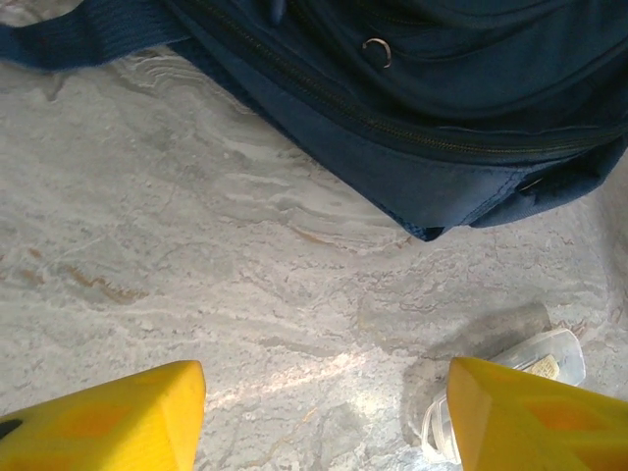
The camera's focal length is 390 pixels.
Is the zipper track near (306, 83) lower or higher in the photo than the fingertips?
higher

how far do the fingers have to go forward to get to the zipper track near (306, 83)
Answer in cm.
8.2

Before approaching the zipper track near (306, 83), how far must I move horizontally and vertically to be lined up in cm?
left 0.7 and up 6.1

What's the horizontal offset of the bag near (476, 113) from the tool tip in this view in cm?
right 6.7

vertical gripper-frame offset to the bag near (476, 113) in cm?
up 4.8

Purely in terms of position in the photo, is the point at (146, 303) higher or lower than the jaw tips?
higher

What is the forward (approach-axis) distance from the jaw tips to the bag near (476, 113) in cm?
10.9

